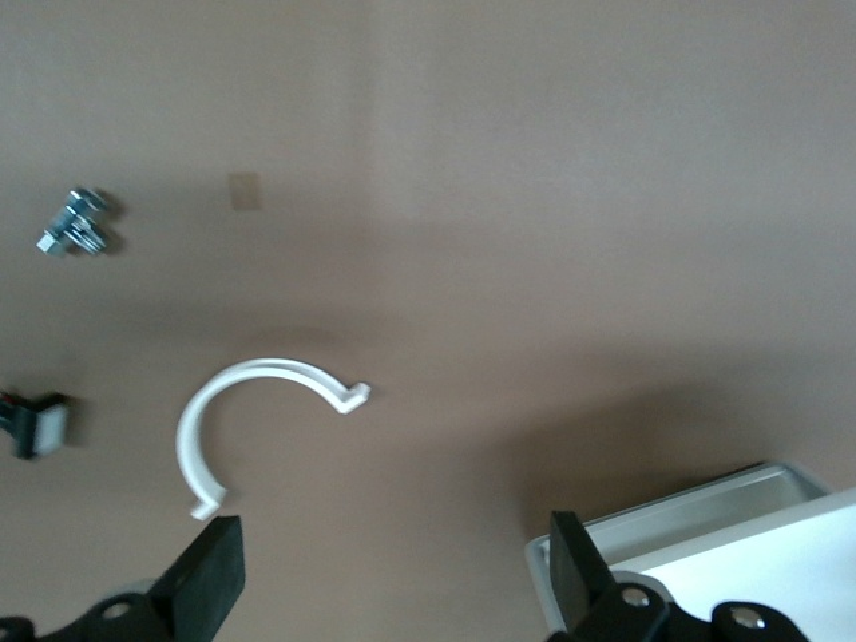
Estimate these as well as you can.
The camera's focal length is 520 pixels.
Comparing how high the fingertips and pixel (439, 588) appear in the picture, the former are higher.
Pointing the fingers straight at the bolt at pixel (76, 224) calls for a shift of 26.5 cm to the left and 12.1 cm up.
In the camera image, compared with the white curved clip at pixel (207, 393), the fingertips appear lower.
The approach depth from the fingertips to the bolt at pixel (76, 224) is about 24.4 cm.
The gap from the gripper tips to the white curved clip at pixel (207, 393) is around 34.0 cm.
